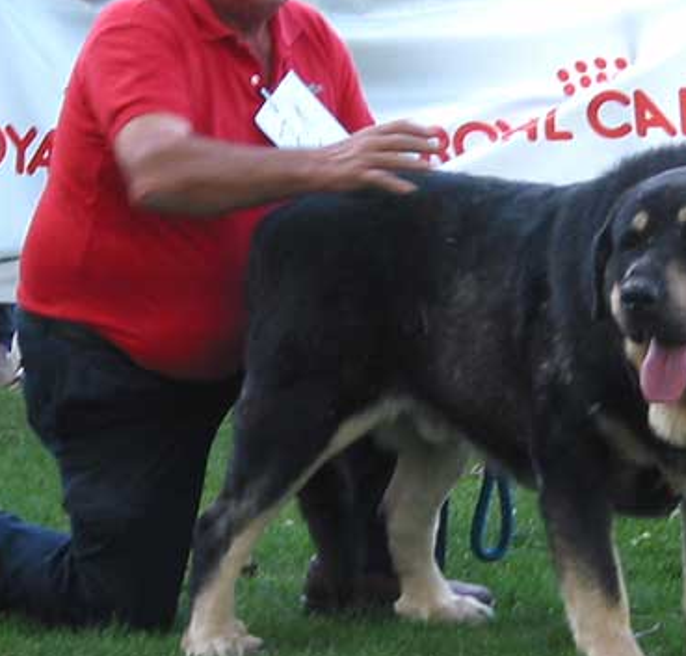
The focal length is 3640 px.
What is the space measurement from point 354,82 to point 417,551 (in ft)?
3.81

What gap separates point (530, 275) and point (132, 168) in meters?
0.90

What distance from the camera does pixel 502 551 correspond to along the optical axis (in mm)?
9495

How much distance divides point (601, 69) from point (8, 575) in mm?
4640

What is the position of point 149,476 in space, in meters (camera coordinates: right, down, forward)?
(-0.46, 0.35, 8.67)

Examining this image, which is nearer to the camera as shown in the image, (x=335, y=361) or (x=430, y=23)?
(x=335, y=361)

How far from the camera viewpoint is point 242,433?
27.2 ft

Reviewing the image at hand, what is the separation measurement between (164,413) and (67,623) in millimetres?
553

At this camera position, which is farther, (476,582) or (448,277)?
(476,582)

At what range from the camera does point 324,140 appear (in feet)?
27.3

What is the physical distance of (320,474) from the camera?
8879 mm

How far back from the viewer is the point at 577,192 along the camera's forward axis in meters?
7.82

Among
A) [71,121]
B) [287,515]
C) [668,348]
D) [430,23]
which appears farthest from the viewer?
[430,23]

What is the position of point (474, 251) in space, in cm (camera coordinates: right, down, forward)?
(29, -17, 806)

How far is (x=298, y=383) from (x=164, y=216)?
0.50 meters

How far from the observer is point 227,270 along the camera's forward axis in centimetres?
850

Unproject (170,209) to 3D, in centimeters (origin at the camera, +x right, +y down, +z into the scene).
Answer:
(-38, -26, 795)

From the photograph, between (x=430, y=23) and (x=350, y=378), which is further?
(x=430, y=23)

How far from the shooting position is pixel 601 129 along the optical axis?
12779 mm

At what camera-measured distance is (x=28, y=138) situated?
42.9ft

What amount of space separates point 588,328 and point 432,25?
554cm

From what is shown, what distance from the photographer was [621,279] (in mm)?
7157

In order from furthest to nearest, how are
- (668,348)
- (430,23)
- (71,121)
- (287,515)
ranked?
1. (430,23)
2. (287,515)
3. (71,121)
4. (668,348)
